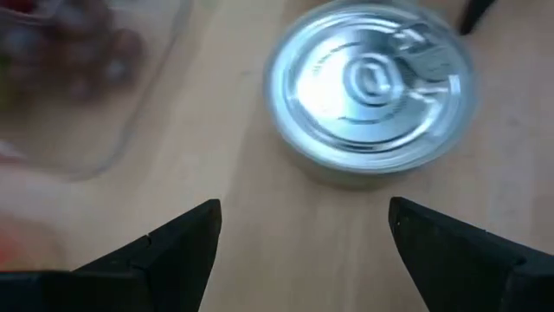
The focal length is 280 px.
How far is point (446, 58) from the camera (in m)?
0.113
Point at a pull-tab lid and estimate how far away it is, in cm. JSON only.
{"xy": [370, 91], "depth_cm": 11.4}
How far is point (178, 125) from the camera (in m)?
0.158
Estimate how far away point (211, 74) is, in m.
0.166
